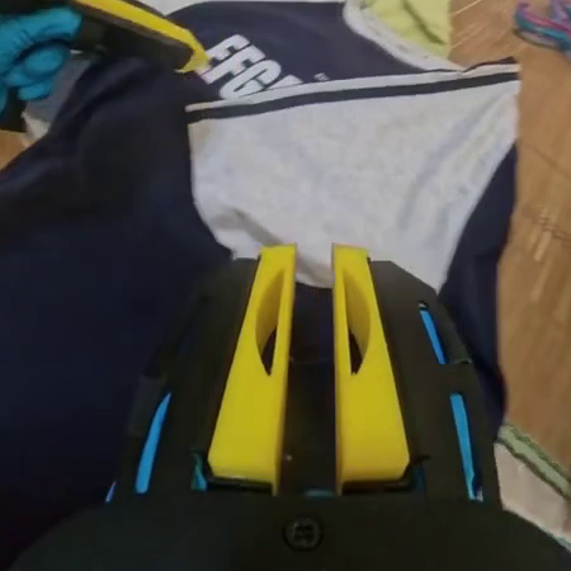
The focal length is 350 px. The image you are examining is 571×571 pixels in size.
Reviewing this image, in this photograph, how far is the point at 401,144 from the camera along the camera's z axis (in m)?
0.28

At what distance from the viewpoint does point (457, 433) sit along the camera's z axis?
2.52 inches

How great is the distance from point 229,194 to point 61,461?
21.4cm

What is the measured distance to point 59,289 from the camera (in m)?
0.23

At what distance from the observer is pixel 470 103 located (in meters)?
0.30

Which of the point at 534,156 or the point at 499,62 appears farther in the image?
the point at 499,62

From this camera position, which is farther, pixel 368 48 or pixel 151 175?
pixel 368 48

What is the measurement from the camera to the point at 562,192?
28.2 centimetres

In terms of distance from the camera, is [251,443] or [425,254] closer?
[251,443]

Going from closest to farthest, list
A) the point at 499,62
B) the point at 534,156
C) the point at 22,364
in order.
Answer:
the point at 22,364 < the point at 534,156 < the point at 499,62

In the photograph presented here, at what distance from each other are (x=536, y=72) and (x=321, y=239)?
1.460 ft

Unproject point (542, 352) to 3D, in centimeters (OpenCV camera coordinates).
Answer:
(19.2, 5.4, 22.5)

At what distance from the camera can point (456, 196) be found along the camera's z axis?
25.7 cm

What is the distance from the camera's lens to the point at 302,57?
0.31 meters

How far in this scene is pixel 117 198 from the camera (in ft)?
0.85

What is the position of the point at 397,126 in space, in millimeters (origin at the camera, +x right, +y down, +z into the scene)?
(101, -141, 288)

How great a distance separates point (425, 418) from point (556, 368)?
0.772 feet

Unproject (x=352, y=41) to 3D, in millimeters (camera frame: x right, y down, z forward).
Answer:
(74, -271, 335)

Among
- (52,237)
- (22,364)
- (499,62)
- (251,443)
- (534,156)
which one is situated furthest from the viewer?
(499,62)

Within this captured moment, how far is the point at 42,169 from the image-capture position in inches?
10.91

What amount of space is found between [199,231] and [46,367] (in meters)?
0.14

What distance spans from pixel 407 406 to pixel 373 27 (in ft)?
1.51

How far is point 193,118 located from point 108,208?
0.11 metres
